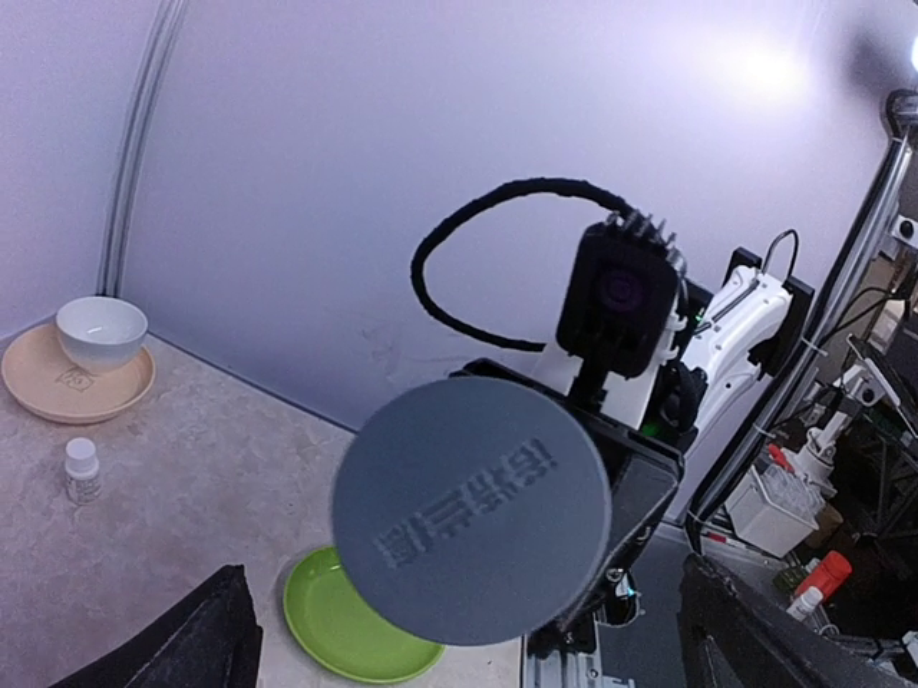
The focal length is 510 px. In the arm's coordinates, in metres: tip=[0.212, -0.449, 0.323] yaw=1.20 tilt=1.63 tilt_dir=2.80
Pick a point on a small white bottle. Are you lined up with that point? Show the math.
Small white bottle: pixel (81, 466)
Spot straight below the gripper: (466, 594)
Offset right in the image ~ -0.258 m
Offset up in the image ~ 0.215 m
Image right, in the arm's axes = (cos(yaw), sin(yaw)) = (cos(1.20), sin(1.20)) = (0.362, 0.932)
Image up, in the arm's axes = (-sin(yaw), cos(yaw)) = (-0.932, 0.362)
Move = offset right * image right + offset up * image up = -0.258 * (0.362, 0.932) + 0.215 * (-0.932, 0.362) = (-0.294, -0.163) m
Goal = tip + move = (0.212, -0.449) + (-0.294, -0.163) = (-0.082, -0.612) m
Length of the move = sqrt((-0.294)**2 + (-0.163)**2) = 0.336 m
Lined up (within 0.02 m)? 0.336 >= 0.02, so no
